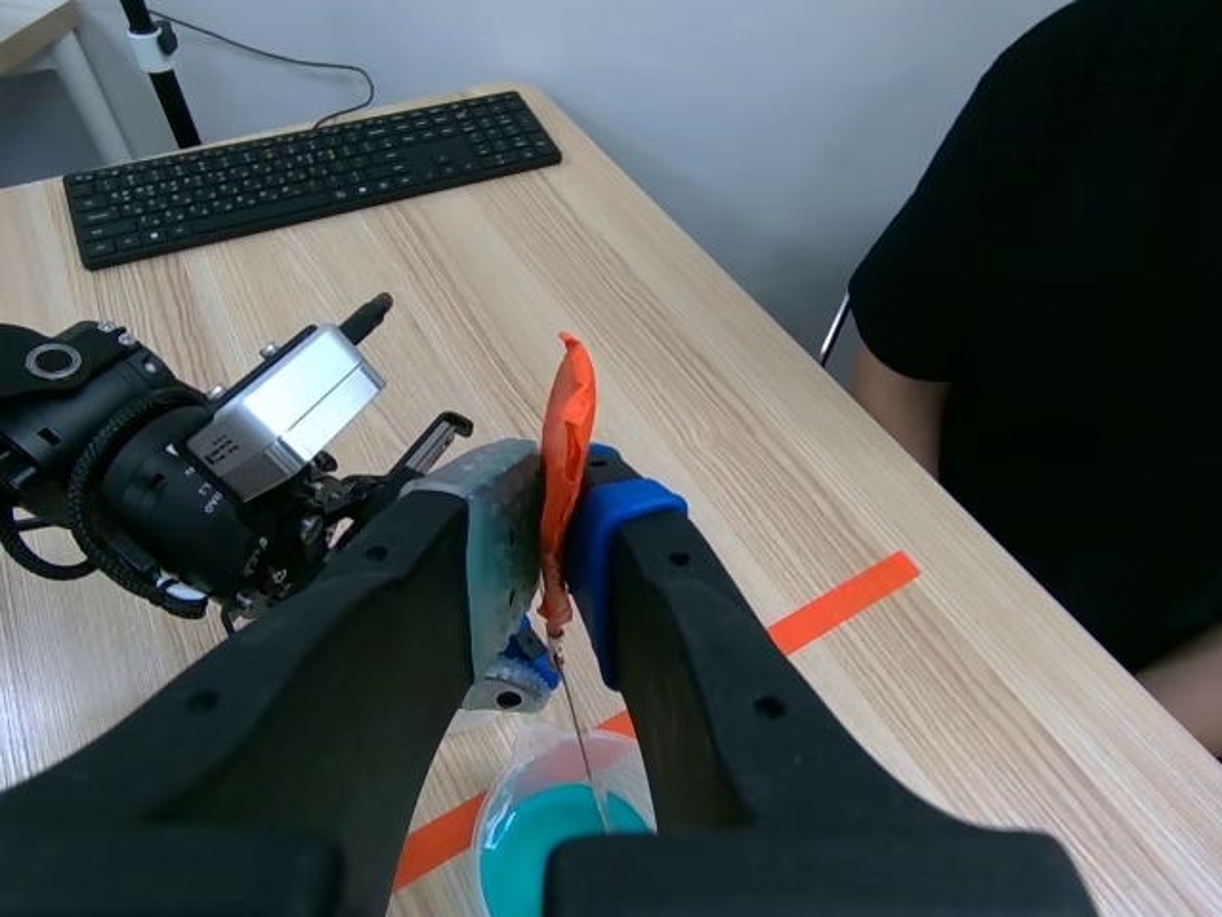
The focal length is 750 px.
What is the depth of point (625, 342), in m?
0.590
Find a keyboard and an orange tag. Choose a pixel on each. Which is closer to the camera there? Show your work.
Keyboard: pixel (149, 209), depth ≈ 61.9 cm
Orange tag: pixel (569, 402), depth ≈ 11.1 cm
Comparison: 11.1 < 61.9
Closer: orange tag
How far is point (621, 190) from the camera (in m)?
0.712
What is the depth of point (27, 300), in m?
0.567
